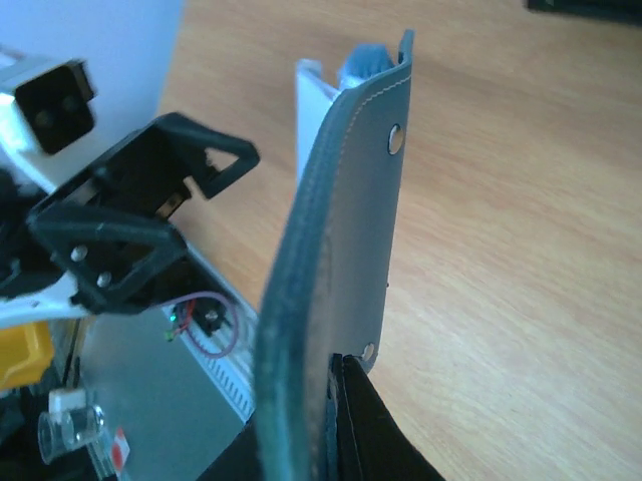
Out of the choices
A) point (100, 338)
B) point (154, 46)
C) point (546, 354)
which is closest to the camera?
point (546, 354)

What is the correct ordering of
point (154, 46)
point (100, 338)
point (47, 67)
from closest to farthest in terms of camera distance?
point (47, 67) → point (154, 46) → point (100, 338)

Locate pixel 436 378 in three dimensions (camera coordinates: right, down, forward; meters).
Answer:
(0.099, 0.117, 0.328)

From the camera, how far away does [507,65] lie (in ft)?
0.963

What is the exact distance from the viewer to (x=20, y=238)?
280 mm

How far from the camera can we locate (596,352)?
25.6 cm

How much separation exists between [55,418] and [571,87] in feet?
3.123

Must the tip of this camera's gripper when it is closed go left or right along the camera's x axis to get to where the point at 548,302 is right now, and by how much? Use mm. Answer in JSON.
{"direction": "right", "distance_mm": 161}

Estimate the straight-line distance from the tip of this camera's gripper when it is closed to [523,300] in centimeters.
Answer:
24.1

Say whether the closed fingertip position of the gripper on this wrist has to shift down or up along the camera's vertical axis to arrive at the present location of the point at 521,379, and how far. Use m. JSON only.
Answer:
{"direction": "down", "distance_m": 0.070}

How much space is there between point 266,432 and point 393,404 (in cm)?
32.9

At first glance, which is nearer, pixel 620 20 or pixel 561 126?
pixel 620 20

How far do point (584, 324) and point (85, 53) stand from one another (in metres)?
0.747

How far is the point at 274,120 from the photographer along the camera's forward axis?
464 millimetres

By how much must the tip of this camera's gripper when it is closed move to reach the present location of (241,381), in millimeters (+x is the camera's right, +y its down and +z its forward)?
(-98, 148, 402)

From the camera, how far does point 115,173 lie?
0.247m

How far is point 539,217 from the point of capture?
0.914 feet

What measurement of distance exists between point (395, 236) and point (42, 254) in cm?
29.0

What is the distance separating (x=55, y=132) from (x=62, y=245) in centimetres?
6.5

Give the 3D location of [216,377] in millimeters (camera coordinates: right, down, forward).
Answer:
(-138, 189, 533)

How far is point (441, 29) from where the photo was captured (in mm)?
328

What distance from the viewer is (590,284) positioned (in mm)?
258

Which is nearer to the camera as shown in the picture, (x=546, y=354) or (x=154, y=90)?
(x=546, y=354)

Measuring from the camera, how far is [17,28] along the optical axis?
0.558 meters

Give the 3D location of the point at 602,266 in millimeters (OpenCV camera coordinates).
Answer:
(185, 19, 254)

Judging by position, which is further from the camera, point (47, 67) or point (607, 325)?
point (607, 325)

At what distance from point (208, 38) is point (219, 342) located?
0.426 m
